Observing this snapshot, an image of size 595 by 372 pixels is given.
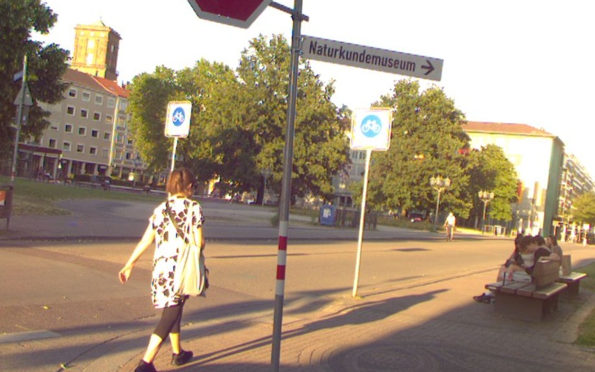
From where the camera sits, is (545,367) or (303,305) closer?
(545,367)

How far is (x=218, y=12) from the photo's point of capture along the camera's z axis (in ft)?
13.1

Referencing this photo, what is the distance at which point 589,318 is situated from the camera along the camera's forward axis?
11267mm

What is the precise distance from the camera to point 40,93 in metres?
20.5

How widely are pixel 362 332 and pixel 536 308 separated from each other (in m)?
3.45

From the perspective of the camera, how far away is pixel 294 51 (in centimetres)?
459

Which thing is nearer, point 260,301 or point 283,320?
point 283,320

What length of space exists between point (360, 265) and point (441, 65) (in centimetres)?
1349

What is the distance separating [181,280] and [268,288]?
6406mm

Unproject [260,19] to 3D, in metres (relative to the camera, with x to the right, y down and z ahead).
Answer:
(-0.24, -1.00, 4.31)

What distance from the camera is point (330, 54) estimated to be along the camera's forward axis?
15.5ft

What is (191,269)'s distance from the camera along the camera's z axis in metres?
5.41

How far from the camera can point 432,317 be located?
998cm

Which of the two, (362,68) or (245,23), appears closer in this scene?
(245,23)

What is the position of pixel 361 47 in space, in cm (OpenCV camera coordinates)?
(43, -91, 474)

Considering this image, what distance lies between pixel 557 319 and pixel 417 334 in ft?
12.6

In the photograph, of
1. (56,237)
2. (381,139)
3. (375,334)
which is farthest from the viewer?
(56,237)

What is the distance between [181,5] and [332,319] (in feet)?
19.8

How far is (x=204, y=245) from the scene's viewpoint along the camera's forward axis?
562cm

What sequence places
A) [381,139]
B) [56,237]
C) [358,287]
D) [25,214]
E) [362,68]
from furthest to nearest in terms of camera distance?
1. [25,214]
2. [56,237]
3. [358,287]
4. [381,139]
5. [362,68]

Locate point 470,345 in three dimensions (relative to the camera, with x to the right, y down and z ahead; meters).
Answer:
(1.99, 1.78, 8.04)

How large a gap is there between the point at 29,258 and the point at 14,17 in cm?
1007

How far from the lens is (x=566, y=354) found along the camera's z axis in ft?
26.5
